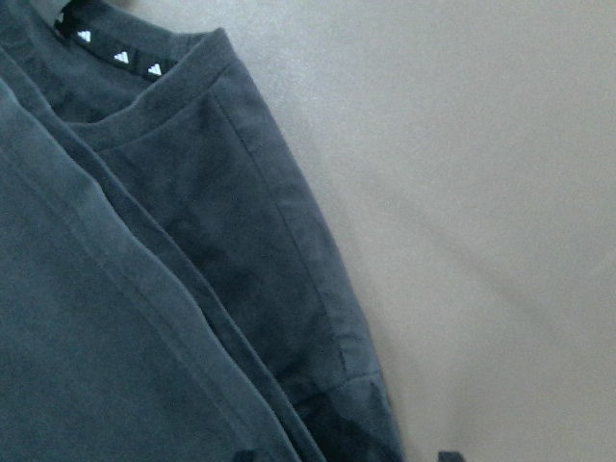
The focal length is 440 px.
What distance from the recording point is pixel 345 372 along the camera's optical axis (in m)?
0.159

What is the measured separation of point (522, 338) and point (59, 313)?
176 millimetres

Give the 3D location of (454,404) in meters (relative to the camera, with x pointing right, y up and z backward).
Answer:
(0.052, -0.063, -0.160)

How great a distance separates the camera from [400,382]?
164 mm

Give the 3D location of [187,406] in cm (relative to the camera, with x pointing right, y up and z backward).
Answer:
(-4.5, -6.5, -16.3)

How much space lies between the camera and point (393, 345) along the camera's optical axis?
16.7 cm

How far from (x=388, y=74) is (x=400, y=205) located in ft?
0.183

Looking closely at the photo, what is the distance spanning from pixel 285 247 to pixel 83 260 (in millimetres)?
81

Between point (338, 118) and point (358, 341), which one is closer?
point (358, 341)

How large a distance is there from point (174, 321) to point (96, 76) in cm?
11.6

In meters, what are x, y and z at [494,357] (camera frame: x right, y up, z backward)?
(0.067, -0.046, -0.161)

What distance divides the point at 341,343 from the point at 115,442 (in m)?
0.092

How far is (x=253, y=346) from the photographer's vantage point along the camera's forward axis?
0.168m

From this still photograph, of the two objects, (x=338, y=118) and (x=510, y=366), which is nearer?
(x=510, y=366)

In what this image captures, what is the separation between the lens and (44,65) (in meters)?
0.202

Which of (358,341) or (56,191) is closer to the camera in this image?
(358,341)

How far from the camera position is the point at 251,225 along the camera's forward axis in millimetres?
176

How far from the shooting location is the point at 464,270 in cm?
16.8

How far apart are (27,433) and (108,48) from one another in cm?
16.3

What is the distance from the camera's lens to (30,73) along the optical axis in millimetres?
203

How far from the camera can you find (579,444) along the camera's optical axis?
0.153m
